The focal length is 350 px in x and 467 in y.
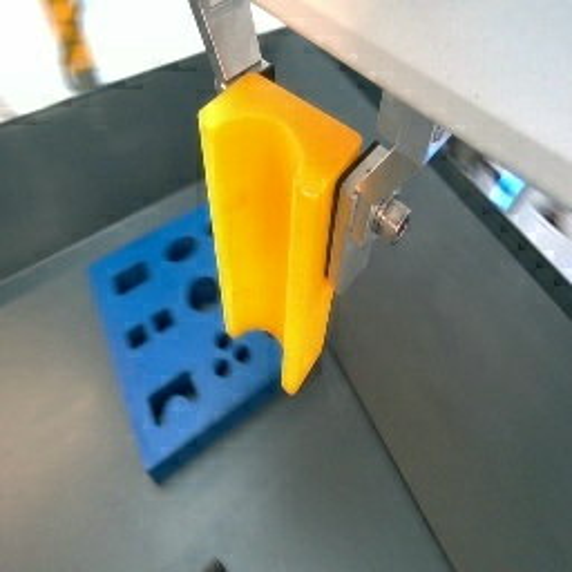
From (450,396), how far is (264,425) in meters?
0.213

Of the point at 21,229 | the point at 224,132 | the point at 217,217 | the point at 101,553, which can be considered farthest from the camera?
the point at 21,229

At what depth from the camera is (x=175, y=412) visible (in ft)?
1.247

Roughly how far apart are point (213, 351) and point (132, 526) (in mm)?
164

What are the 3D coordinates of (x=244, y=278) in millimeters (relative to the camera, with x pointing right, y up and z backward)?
(-16, 3, -160)

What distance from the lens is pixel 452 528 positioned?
36.5 centimetres

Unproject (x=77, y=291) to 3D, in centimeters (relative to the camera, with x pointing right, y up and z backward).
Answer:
(-29.2, -0.6, -50.0)

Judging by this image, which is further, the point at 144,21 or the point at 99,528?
the point at 144,21

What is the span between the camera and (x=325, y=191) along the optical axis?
102mm

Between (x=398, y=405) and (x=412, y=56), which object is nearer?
(x=412, y=56)

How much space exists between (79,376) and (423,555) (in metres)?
0.440

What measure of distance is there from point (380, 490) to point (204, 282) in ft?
0.954

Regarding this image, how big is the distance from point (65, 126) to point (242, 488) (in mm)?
421

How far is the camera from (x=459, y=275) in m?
0.374

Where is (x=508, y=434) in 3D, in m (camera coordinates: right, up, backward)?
(0.225, -0.110, -0.339)

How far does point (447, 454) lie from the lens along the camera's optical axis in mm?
372

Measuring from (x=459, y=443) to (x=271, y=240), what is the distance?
0.325 m

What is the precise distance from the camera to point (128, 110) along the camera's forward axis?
497 mm

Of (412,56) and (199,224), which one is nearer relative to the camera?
(412,56)

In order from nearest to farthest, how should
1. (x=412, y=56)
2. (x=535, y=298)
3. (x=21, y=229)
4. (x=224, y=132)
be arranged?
(x=412, y=56) < (x=224, y=132) < (x=535, y=298) < (x=21, y=229)

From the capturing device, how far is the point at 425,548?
377mm

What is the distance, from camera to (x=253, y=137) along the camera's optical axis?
0.118m

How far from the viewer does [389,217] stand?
10.3 cm
